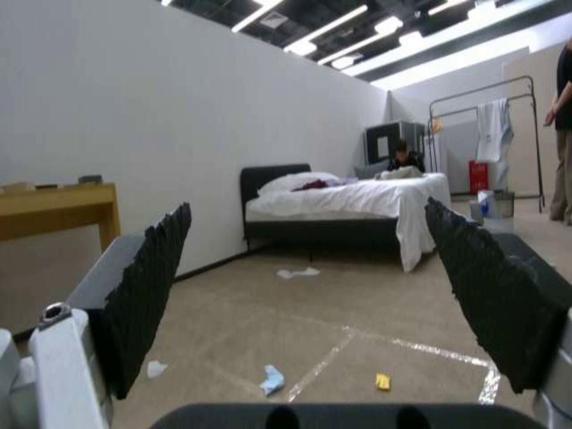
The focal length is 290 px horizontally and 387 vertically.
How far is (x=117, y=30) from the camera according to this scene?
2.61 meters

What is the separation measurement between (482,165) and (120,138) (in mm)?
6229

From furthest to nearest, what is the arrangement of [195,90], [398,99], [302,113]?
1. [398,99]
2. [302,113]
3. [195,90]

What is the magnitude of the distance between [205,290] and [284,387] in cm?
153.7

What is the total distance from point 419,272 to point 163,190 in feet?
7.78

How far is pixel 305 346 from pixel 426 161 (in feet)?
15.52

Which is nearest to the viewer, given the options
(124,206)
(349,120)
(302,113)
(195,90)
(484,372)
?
(484,372)

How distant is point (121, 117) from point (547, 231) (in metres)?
4.10

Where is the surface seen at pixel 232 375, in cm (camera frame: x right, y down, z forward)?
(-25.1, 56.1, 132.5)

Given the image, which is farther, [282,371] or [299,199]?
[299,199]

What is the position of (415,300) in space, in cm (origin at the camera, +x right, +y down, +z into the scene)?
(80.1, 40.6, 179.4)

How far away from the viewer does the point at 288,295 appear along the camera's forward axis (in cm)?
217.2

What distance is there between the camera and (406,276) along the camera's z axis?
86.82 inches

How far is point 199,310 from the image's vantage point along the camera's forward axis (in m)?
2.14

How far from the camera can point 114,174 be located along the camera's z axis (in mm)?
2521

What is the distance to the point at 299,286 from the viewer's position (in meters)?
2.33

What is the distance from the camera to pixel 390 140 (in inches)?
220.94

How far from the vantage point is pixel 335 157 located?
518.4 cm

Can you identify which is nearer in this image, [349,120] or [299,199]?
[299,199]

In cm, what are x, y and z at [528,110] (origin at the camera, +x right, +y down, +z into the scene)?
(335.1, -106.4, 400.3)

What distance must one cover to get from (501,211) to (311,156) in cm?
260.6

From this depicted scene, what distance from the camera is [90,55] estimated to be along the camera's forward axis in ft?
7.99

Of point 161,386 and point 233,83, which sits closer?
point 161,386
